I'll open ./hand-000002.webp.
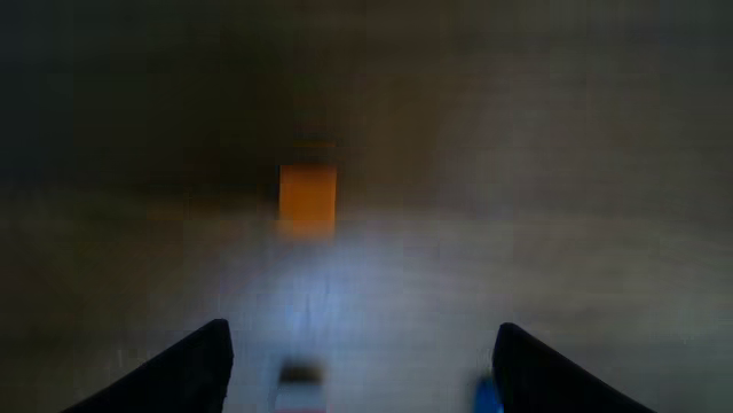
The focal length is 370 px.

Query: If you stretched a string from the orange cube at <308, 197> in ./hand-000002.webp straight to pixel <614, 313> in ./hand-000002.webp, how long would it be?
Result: ~8.1 inches
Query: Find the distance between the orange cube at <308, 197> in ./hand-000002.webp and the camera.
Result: Roughly 6.9 inches.
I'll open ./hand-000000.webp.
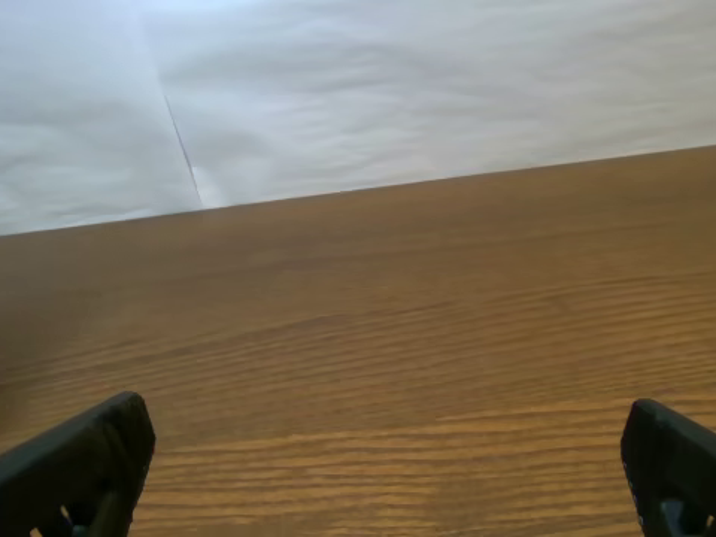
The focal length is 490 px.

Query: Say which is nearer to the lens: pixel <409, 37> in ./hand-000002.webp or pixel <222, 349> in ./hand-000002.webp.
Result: That's pixel <222, 349> in ./hand-000002.webp.
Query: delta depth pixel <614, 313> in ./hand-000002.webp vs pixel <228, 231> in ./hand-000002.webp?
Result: That's about 1.4 inches.
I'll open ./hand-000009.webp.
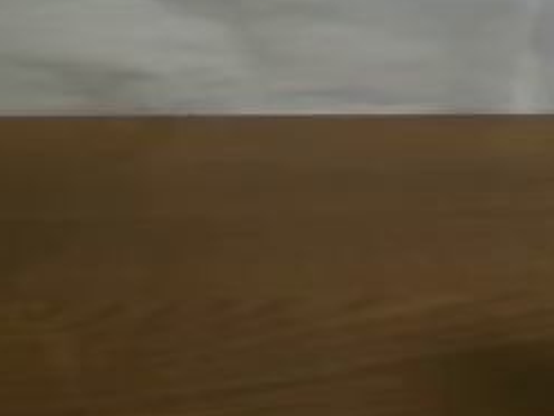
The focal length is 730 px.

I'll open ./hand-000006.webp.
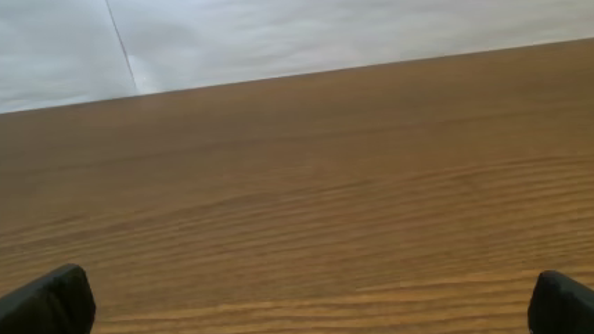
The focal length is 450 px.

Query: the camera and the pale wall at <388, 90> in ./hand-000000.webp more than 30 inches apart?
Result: No.
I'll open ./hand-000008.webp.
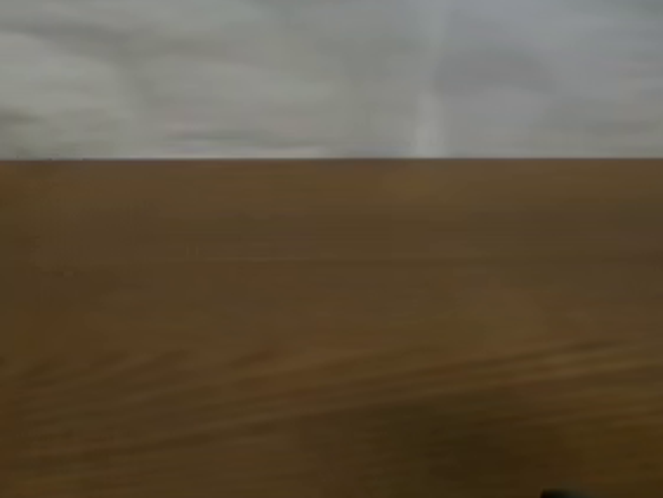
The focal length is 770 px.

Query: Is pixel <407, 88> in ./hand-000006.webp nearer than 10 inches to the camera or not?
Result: No.
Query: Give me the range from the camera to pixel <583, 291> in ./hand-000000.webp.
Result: That's 15.4 inches.
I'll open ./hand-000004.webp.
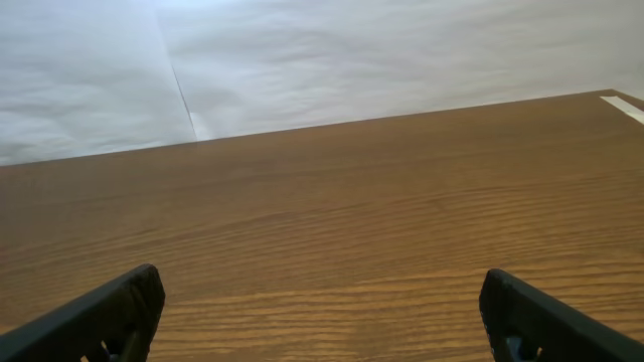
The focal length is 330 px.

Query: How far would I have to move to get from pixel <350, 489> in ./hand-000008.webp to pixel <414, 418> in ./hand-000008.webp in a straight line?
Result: The distance is about 2.4 inches.
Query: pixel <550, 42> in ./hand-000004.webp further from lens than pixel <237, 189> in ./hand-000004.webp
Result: Yes.
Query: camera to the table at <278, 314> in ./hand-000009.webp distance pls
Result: Maybe 15.8 inches.
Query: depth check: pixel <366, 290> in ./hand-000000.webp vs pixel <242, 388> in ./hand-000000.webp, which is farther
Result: pixel <366, 290> in ./hand-000000.webp
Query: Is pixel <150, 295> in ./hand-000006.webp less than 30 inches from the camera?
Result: Yes.
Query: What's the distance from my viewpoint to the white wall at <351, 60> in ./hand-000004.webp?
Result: I'd estimate 22.4 inches.
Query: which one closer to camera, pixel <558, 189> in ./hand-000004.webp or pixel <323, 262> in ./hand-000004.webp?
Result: Pixel <323, 262> in ./hand-000004.webp is in front.
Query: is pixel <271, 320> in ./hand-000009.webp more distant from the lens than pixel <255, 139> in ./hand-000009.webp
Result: No.
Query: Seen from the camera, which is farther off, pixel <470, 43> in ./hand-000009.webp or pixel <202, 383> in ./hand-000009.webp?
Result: Pixel <470, 43> in ./hand-000009.webp is the more distant one.
